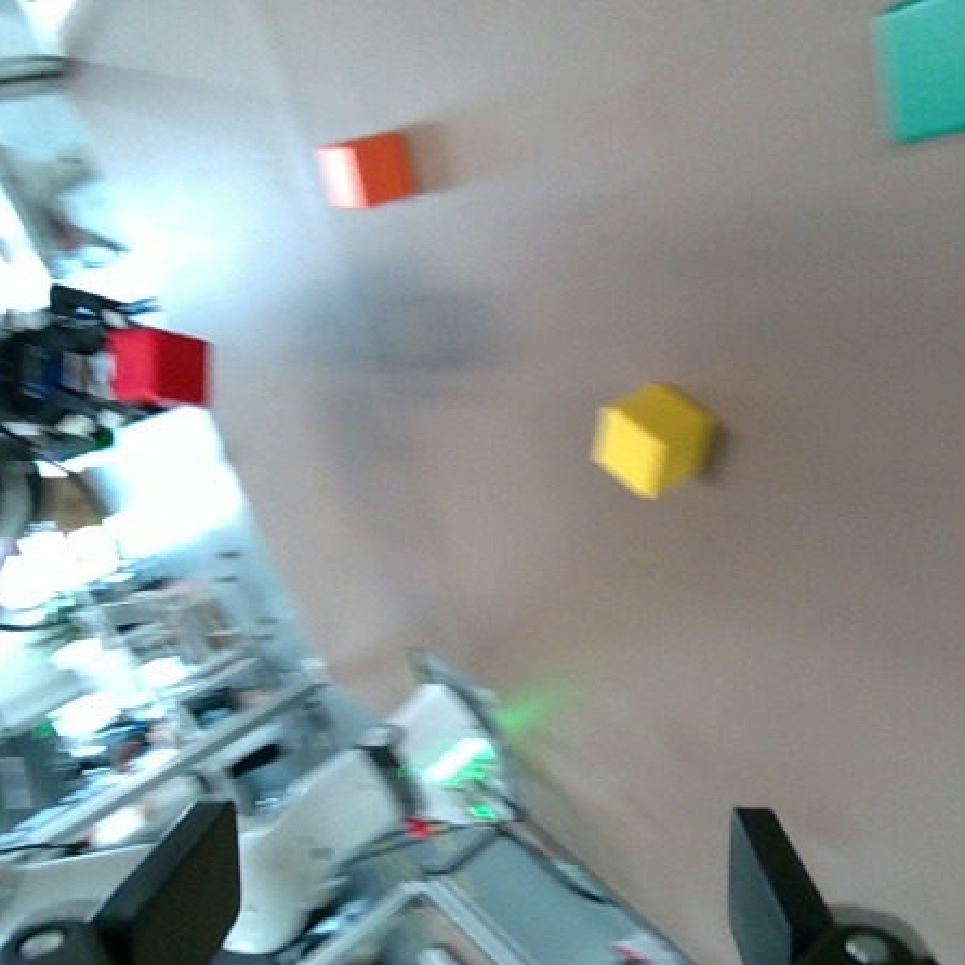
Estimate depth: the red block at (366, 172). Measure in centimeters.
66.3 cm.
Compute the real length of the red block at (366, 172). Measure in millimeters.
74 mm.
